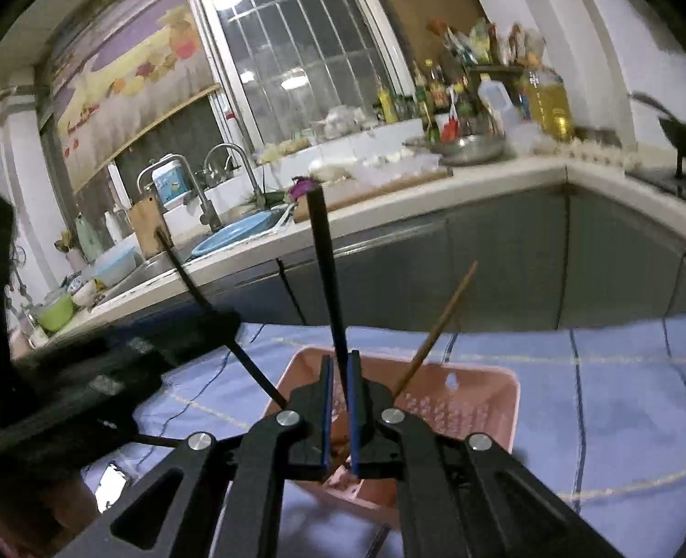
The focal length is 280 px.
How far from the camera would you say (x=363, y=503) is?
0.372ft

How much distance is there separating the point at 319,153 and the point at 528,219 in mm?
739

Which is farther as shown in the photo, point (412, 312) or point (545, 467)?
point (412, 312)

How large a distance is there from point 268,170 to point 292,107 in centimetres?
36.2

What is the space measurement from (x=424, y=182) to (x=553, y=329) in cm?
64.3

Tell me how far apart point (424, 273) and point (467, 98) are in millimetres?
654

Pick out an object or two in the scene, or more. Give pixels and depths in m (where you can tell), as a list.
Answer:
- brown chopstick (438, 329)
- pink perforated basket (475, 398): 0.160 m

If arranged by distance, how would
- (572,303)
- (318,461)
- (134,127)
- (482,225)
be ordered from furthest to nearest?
1. (134,127)
2. (572,303)
3. (482,225)
4. (318,461)

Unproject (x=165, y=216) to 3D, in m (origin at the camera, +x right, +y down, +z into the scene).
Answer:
(-0.772, -0.283, 1.032)

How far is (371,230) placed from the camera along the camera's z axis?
56.9 centimetres

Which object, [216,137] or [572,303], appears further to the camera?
[216,137]

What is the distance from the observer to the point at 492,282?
2.084ft

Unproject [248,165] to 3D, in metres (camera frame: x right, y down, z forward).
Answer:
(-0.322, -0.392, 0.872)

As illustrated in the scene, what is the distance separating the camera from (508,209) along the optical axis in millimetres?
550

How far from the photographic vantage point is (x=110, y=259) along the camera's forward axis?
1.102 metres

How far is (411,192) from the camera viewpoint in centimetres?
56.4

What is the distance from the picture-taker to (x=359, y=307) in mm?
645

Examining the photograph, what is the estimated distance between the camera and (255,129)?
1.051 m
